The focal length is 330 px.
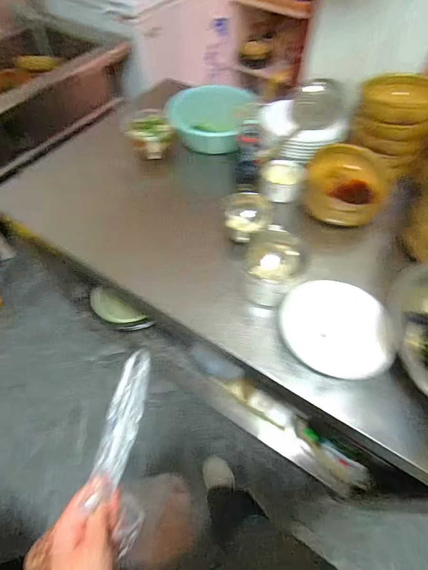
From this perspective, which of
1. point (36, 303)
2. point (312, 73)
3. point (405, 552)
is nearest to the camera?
point (312, 73)

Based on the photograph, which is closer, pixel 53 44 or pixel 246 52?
pixel 53 44

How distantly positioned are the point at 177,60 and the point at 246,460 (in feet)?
6.41

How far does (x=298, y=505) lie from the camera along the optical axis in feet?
3.72

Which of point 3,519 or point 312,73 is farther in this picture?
point 3,519

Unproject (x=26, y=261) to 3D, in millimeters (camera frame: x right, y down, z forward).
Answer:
(-1017, -125, 1768)

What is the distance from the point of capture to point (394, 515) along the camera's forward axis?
1128 mm

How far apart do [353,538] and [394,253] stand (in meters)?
0.99

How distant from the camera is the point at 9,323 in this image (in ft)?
5.63

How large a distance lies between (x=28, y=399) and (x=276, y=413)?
101.9 centimetres

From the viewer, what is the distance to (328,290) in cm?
65.1

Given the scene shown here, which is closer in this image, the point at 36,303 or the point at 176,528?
the point at 176,528

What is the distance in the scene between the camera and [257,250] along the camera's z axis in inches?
28.30

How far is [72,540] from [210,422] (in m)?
1.01

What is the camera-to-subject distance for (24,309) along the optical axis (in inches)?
70.43

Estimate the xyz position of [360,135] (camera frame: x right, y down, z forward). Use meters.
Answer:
(0.364, -0.373, 0.812)

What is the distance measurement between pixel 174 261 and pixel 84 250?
12.06 inches

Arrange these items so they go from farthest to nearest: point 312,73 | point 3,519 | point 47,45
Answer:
point 47,45 > point 3,519 > point 312,73

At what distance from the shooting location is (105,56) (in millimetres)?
1501

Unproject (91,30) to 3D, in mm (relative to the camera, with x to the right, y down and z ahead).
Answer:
(-555, -1154, 1478)

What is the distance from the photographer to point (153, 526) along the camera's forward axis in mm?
1124

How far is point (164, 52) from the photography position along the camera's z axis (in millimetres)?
1636

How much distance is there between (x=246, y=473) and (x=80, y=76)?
1.84 m
